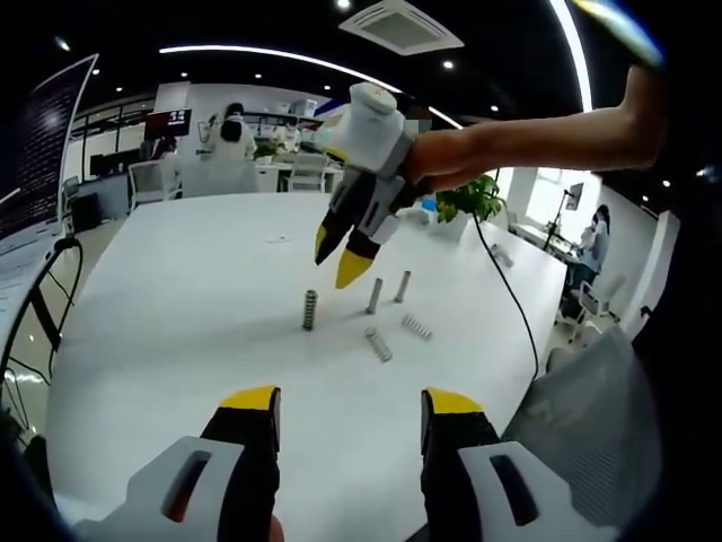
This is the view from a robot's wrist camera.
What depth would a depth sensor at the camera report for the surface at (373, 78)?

Looks like 3219 millimetres.

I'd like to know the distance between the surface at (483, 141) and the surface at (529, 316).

approx 467 millimetres

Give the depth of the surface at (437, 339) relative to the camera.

341 millimetres, roughly.

